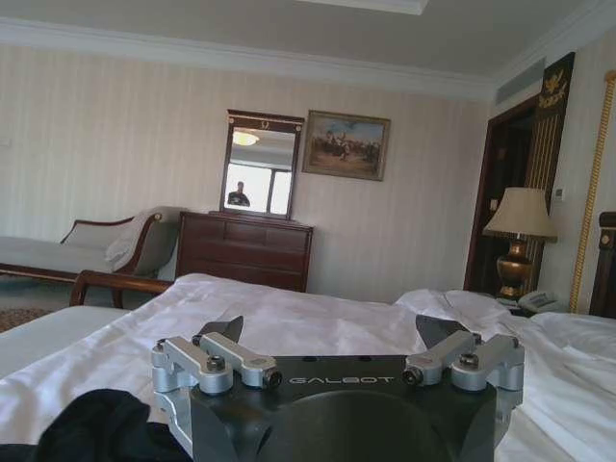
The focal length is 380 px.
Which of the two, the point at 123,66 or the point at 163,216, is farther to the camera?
the point at 123,66

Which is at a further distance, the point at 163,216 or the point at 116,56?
the point at 116,56

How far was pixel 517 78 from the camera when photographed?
3.179 meters

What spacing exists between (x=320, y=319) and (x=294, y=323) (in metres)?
0.134

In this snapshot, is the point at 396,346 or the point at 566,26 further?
the point at 566,26

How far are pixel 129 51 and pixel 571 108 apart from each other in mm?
3732

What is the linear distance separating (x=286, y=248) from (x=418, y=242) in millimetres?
1339

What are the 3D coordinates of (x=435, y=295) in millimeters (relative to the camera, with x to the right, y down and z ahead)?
(584, 274, 1741)

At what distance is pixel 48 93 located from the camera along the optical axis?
3.627 meters

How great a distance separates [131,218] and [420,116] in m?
2.972

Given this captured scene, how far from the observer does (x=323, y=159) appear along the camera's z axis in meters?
3.673

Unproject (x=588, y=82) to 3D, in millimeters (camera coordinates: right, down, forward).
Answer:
(1710, -935, 2297)

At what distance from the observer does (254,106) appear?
11.975ft

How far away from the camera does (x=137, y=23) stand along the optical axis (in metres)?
3.307

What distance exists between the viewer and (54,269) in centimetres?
303.0

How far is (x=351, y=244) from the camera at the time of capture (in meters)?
3.720

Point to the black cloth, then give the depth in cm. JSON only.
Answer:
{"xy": [97, 427], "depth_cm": 43.8}

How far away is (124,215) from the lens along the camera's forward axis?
145.83 inches
